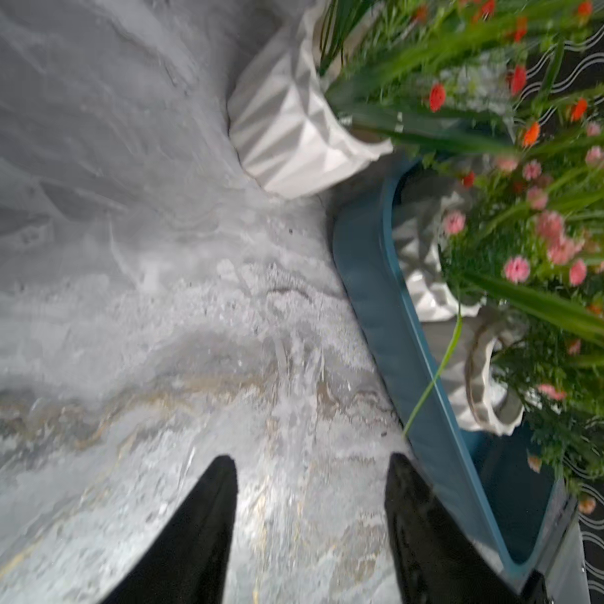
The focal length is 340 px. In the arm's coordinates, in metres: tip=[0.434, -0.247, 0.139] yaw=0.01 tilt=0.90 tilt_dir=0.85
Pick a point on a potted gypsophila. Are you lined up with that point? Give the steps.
Potted gypsophila: at (372, 76)
Spot straight below the gripper: (174, 412)
Gap right in the image ~ 0.046 m
Gap up in the image ~ 0.150 m
Image right, in the arm's axes = (cos(yaw), sin(yaw)) = (cos(0.01), sin(0.01)) = (1.000, 0.010)
Image up, in the arm's axes = (-sin(yaw), cos(yaw)) = (-0.010, 1.000)
Move = gap right * image right + gap up * image up = 0.046 * (1.000, 0.010) + 0.150 * (-0.010, 1.000) = (0.044, 0.150) m
New position = tip + move = (0.434, -0.247) + (0.044, 0.150) = (0.478, -0.097) m
Distance to move = sqrt(0.044**2 + 0.150**2) = 0.156 m
Lined up (within 0.02 m)? 0.156 >= 0.02, so no
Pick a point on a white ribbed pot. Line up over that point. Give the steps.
White ribbed pot: at (298, 152)
Spot straight below the gripper: (174, 412)
Gap right in the image ~ 0.043 m
Gap up in the image ~ 0.137 m
Image right, in the arm's axes = (cos(yaw), sin(yaw)) = (cos(0.01), sin(0.01)) = (1.000, 0.010)
Image up, in the arm's axes = (-sin(yaw), cos(yaw)) = (-0.010, 1.000)
Move = gap right * image right + gap up * image up = 0.043 * (1.000, 0.010) + 0.137 * (-0.010, 1.000) = (0.042, 0.137) m
New position = tip + move = (0.434, -0.247) + (0.042, 0.137) = (0.476, -0.110) m
Distance to move = sqrt(0.042**2 + 0.137**2) = 0.143 m
Lined up before the move (within 0.02 m)? 0.143 >= 0.02, so no
